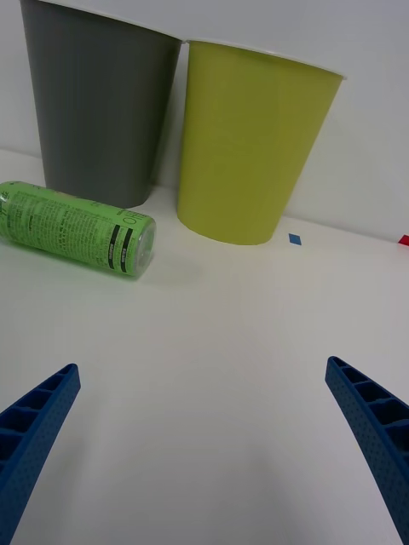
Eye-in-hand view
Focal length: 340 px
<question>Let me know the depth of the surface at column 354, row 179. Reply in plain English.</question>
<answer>Close to 57.7cm.</answer>
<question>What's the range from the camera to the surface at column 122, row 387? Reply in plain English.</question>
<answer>About 23.4cm.</answer>
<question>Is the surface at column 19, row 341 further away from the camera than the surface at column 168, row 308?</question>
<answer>no</answer>
